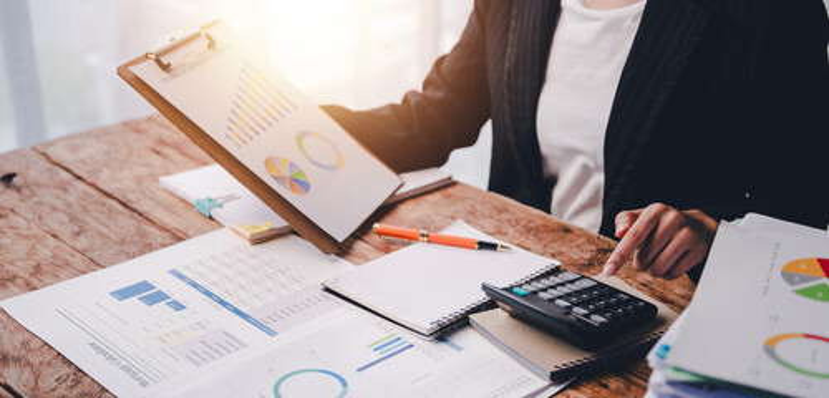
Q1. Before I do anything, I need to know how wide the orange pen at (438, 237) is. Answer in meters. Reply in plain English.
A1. For the orange pen at (438, 237), the width is 0.009 meters.

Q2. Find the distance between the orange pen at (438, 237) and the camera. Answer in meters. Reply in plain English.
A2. From the viewpoint of this photo, the orange pen at (438, 237) is 1.208 meters away.

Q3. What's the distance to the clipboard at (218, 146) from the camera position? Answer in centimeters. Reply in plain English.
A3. From the viewpoint of this photo, the clipboard at (218, 146) is 119.5 centimeters away.

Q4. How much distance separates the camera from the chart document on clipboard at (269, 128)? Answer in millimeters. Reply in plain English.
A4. From the lens, the chart document on clipboard at (269, 128) is about 1264 millimeters away.

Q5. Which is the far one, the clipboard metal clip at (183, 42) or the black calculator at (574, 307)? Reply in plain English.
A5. Out of the clipboard metal clip at (183, 42) and the black calculator at (574, 307), the one further from the camera is the clipboard metal clip.

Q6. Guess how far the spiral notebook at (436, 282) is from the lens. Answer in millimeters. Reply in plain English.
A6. The distance between the lens and the spiral notebook at (436, 282) is 1121 millimeters.

